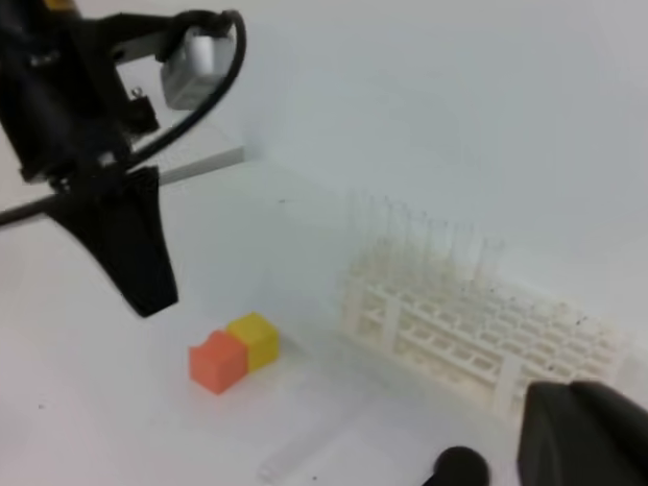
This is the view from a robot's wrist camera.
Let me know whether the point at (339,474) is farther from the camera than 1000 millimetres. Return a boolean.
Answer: False
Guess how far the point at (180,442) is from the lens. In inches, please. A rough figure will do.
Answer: 20 inches.
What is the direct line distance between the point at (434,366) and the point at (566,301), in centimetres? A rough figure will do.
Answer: 21 centimetres.
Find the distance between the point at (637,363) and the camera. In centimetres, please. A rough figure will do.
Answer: 63 centimetres.
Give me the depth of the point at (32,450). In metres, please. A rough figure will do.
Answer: 0.49 metres.
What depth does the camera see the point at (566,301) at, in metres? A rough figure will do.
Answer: 0.71 metres.
